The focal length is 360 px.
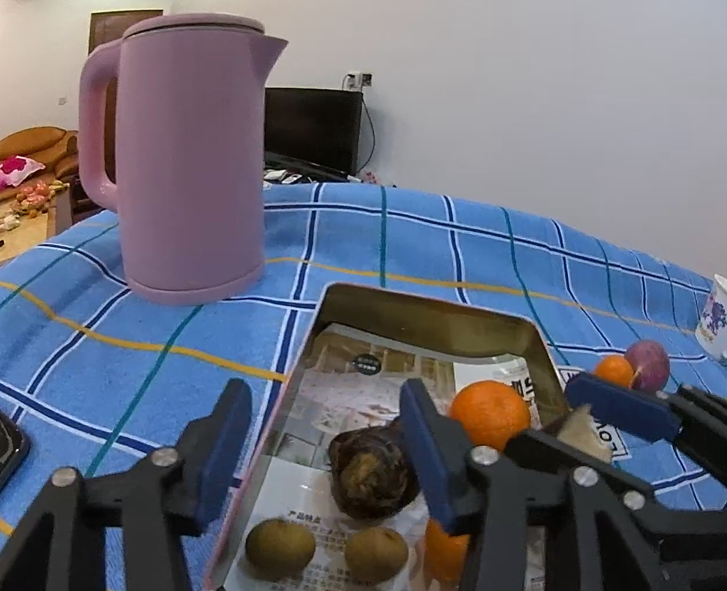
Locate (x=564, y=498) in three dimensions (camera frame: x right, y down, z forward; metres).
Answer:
(0.050, 0.048, 0.066)

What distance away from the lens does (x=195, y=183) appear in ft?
0.75

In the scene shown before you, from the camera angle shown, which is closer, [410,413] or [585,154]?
[410,413]

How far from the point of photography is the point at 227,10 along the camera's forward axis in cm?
206.4

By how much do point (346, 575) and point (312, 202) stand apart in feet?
1.16

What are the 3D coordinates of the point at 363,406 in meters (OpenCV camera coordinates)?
(0.001, 0.066, 0.204)

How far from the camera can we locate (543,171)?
1260 millimetres

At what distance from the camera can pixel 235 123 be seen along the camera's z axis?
0.743 feet

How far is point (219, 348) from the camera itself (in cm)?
22.4

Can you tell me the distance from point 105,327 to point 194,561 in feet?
0.62

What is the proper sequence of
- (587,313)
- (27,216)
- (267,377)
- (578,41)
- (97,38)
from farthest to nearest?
(97,38) > (27,216) > (578,41) > (587,313) > (267,377)

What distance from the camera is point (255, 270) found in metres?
0.31

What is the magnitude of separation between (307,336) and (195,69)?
0.19 metres

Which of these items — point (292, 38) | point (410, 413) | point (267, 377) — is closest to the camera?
point (410, 413)

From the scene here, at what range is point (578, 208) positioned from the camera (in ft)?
3.98

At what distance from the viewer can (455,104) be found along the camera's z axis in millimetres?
1392

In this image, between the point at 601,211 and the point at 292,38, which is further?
the point at 292,38

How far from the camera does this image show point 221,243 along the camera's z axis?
10.33 inches

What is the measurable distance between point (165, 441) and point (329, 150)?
1829 millimetres

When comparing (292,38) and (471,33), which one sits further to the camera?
(292,38)

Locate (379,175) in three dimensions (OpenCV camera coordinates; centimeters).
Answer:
(9.3, -61.9, 178.3)

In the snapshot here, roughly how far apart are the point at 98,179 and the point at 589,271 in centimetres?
56.3

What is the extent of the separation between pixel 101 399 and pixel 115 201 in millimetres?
187
